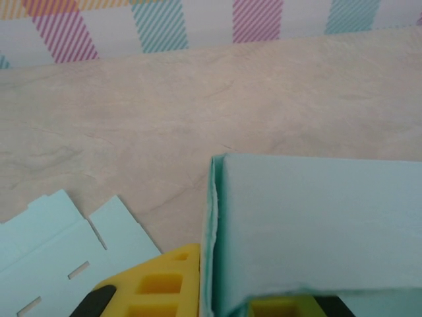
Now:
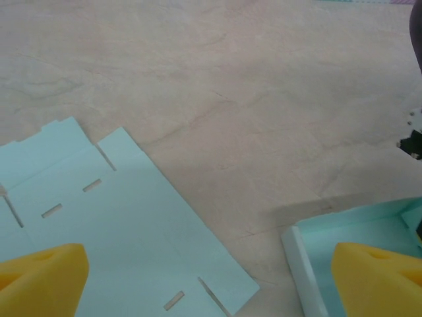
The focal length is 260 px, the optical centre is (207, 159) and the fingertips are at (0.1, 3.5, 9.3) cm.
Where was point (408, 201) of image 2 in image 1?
out of view
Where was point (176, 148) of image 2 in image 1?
[177, 215]
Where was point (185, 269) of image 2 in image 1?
out of view
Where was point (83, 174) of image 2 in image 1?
[70, 256]
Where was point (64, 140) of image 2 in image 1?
[52, 217]
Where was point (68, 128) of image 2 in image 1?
[58, 202]
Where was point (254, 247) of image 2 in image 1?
out of view
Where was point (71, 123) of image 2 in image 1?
[61, 196]
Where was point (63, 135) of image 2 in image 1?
[51, 211]
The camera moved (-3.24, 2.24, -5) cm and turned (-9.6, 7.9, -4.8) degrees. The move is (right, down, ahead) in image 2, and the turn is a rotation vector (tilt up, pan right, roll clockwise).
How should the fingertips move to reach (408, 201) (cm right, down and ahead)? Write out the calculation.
Match in image 1: out of view, so can't triangulate
Depth ≈ 26.1 cm
Right of the camera ≈ 20.5 cm
Down from the camera ≈ 4.2 cm
From the fingertips = (right, down, depth) - fingertips = (20.5, 4.2, 26.1) - (0.1, 3.5, 9.3) = (20.4, 0.7, 16.8) cm
Would closing now pinch that exact spot? no
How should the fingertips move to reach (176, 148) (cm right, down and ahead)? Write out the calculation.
Match in image 1: (177, 215)
Lens distortion: small
Corrected for the turn = (177, 215) rotated by (9.6, -7.9, 4.8) degrees = (138, 167)
Disparity in x = 138 - 176 = -38 px
Pixels from centre = 138 - 207 = -69 px
Depth = (focal length × move right - pixels from centre × move ahead) / disparity = (260 × (-3.24) - (-69) × (-5)) / (-38) = (-842.4 - 345) / (-38) = -1187.4 / (-38) = 31.2 cm
Right of the camera = (x - centre x) × depth / focal length = (176 - 207) × 31.2 / 260 = -3.7 cm
Down from the camera = (y - centre y) × depth / focal length = (148 - 159) × 31.2 / 260 = -1.3 cm
From the fingertips = (right, down, depth) - fingertips = (-3.7, -1.3, 31.2) - (0.1, 3.5, 9.3) = (-3.8, -4.8, 21.9) cm
Would closing now pinch that exact spot? no
